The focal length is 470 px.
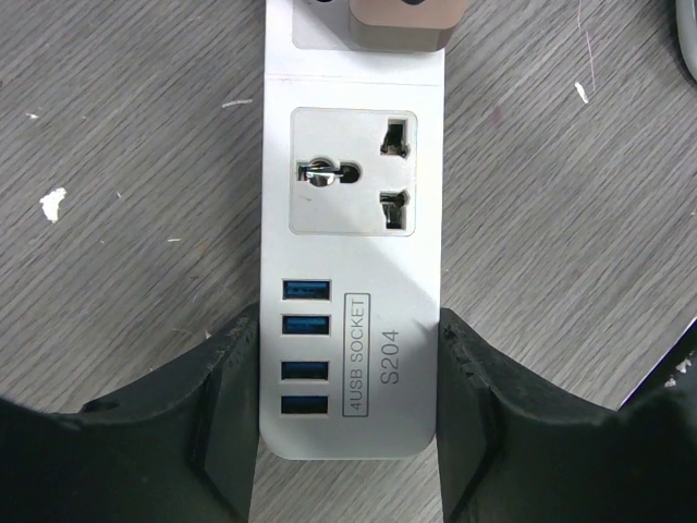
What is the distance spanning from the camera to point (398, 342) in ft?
0.41

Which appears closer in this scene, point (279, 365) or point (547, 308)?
point (279, 365)

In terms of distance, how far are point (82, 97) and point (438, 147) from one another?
4.34 inches

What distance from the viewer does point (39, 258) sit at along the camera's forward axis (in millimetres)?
144

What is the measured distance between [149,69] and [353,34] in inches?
2.79

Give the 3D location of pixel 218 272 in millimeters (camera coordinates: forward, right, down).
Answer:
(152, -42, 4)

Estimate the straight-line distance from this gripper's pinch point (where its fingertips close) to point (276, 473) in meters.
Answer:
0.06

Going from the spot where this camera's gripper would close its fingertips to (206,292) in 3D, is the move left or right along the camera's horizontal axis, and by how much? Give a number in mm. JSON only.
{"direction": "left", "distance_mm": 45}

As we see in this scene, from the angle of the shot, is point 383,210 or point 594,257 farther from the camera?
point 594,257

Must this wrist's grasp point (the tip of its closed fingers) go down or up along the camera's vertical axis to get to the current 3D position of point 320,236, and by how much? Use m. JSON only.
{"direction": "up", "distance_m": 0.025}

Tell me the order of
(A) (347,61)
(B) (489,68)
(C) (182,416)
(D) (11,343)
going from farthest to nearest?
(B) (489,68) > (D) (11,343) > (A) (347,61) > (C) (182,416)

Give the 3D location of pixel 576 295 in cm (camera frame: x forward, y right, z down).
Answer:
(17.2, 8.4, 1.3)

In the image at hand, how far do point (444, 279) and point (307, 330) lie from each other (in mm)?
61

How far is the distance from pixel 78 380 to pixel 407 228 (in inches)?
4.41

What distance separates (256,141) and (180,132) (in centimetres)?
2.4

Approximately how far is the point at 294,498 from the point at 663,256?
6.38 inches

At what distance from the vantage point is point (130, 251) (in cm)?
14.8

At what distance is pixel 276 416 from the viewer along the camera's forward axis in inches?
4.95

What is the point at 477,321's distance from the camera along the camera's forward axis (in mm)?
166

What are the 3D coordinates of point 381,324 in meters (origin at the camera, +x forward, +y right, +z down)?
(0.125, 0.009, 0.017)

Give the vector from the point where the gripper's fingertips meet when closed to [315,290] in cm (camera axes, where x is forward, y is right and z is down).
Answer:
(-2.5, -0.8, -1.1)

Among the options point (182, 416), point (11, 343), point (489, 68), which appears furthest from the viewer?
point (489, 68)

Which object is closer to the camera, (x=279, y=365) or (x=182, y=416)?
(x=182, y=416)

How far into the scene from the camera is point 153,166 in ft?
0.49

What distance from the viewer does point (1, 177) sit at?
5.61 inches

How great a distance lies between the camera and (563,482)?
5.5 centimetres

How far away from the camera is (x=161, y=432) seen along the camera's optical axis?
68mm
